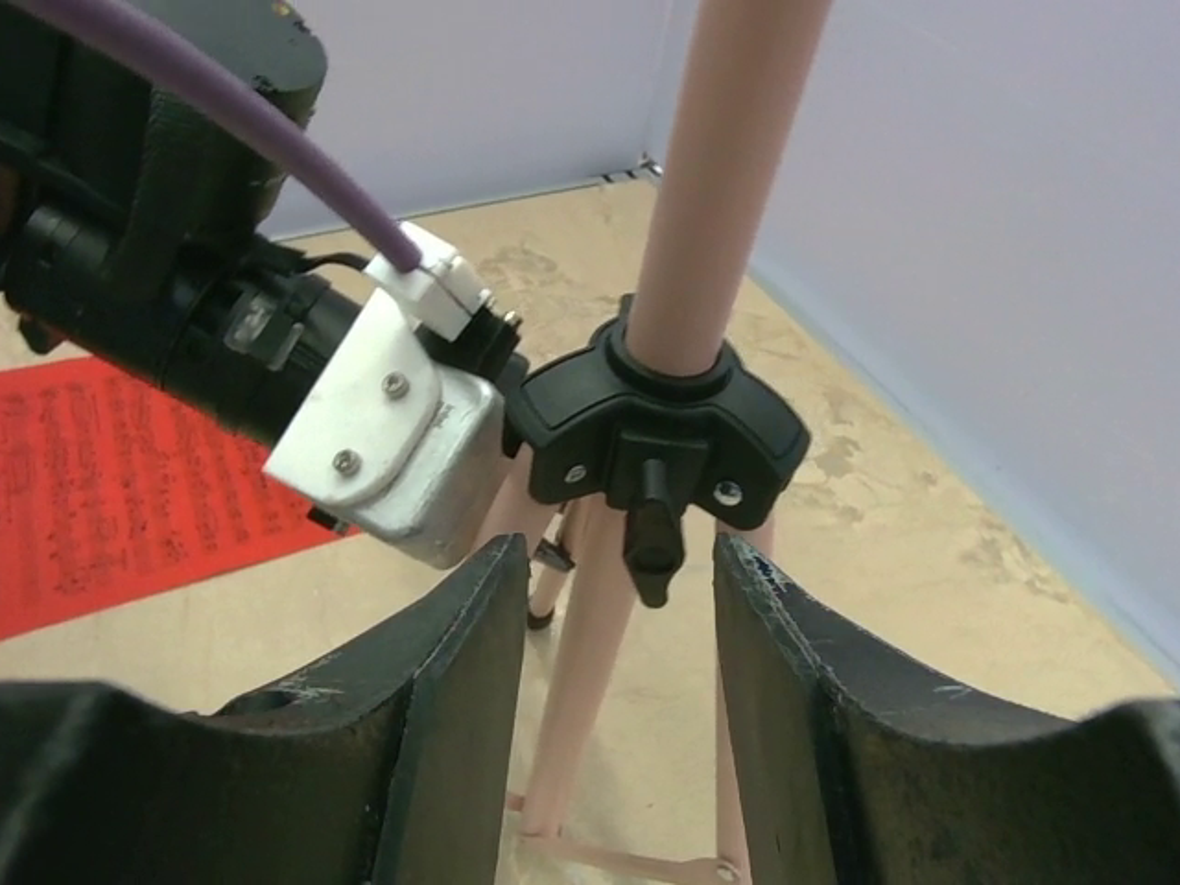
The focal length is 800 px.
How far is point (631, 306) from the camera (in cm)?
15.7
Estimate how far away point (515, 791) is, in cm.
40.4
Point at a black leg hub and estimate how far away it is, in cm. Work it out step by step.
Location: (657, 441)
Edges: (566, 356), (738, 528)
Size in the image = √((738 − 566)² + (528 − 356)²) = 243 px
Actual size ≈ 5.1 cm
Depth = focal length × actual size ÷ size in the image = 800 × 5.1 ÷ 243 = 16.8 cm
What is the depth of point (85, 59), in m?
0.19
